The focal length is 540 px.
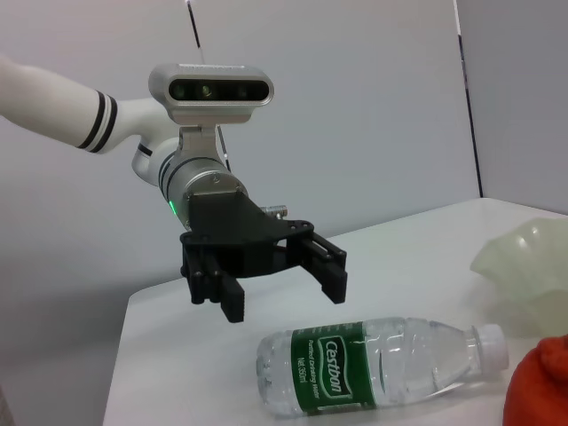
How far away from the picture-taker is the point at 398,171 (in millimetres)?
891

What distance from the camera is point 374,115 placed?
86.5 cm

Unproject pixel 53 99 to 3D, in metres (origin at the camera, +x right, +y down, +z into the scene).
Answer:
(-0.194, -0.094, 0.446)

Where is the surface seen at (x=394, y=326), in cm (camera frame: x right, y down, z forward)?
(7.7, 8.2, 39.7)

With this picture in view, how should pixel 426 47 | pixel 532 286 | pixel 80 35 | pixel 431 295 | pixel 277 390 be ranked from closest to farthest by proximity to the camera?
pixel 277 390 → pixel 532 286 → pixel 431 295 → pixel 80 35 → pixel 426 47

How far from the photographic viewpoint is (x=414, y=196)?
0.905m

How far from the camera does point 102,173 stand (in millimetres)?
803

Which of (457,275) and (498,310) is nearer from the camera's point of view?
(498,310)

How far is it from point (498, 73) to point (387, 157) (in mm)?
205

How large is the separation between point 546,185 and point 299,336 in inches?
20.28

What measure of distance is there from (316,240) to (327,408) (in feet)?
0.417

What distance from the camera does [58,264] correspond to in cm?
80.6

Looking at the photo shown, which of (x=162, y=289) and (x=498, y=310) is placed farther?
(x=162, y=289)

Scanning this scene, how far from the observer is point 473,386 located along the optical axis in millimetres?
399

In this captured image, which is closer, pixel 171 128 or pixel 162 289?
pixel 171 128

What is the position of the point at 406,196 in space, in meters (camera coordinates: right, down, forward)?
(0.195, -0.030, 0.903)

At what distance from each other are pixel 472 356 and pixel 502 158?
529 mm

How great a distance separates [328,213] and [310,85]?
0.682 feet

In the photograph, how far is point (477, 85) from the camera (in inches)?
33.41

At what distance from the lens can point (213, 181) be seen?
1.335 feet

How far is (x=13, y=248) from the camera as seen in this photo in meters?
0.785

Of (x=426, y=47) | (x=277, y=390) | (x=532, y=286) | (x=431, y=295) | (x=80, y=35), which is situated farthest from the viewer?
(x=426, y=47)

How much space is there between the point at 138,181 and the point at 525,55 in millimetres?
573
